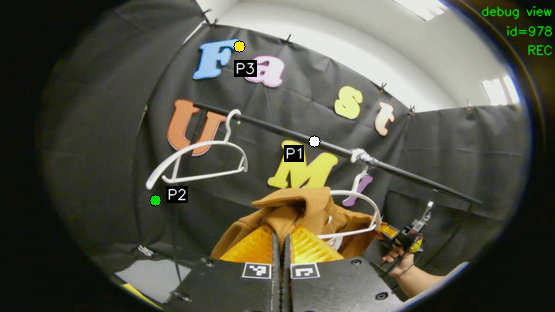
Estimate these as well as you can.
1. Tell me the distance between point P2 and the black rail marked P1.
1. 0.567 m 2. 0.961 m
2. 0.961 m
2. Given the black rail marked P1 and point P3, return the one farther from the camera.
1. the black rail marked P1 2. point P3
2. point P3
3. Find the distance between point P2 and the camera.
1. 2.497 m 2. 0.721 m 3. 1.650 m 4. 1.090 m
2. 0.721 m
